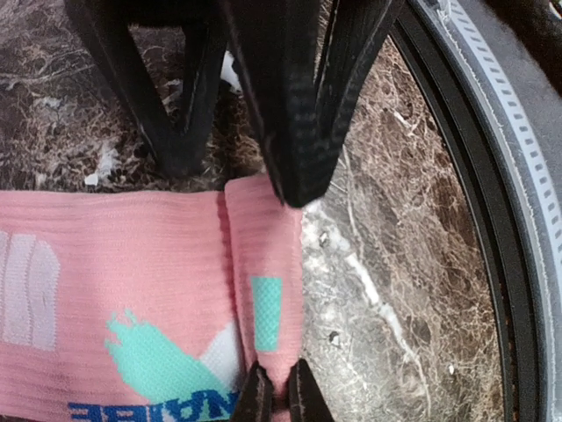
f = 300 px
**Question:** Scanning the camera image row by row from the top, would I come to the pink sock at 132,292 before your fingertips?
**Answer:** yes

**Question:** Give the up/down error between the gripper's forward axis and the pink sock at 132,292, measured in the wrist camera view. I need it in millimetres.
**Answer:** up: 27 mm

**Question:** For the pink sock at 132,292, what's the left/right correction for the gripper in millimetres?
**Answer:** left: 49 mm

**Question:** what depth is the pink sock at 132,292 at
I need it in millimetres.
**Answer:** about 89 mm

